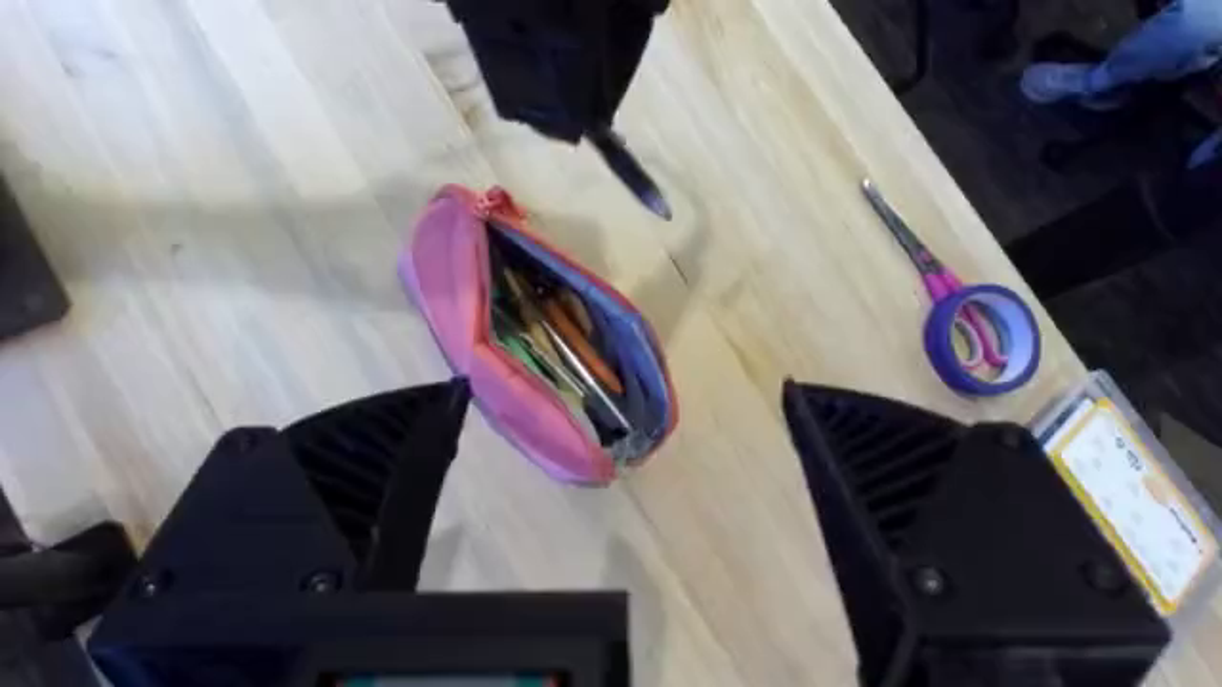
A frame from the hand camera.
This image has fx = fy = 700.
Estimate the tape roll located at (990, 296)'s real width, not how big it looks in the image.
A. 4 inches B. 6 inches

A

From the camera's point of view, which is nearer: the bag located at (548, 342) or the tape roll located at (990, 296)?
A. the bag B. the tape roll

A

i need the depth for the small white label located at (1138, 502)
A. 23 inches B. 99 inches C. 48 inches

A

